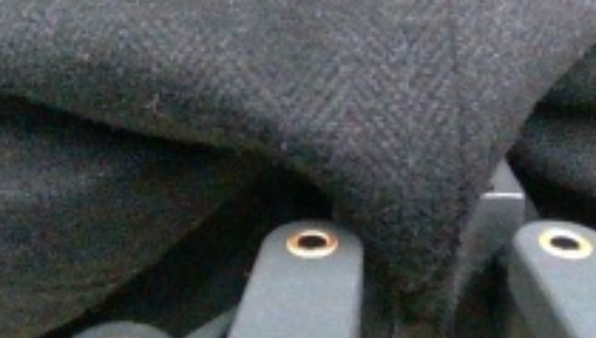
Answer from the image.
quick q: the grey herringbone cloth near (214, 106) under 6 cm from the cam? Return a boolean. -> False
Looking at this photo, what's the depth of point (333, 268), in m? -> 0.072 m.
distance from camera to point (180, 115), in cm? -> 7.9 cm.
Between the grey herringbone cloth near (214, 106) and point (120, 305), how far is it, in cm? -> 5.0 cm.
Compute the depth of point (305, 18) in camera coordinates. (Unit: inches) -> 3.3 in.
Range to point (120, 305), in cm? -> 11.1 cm.
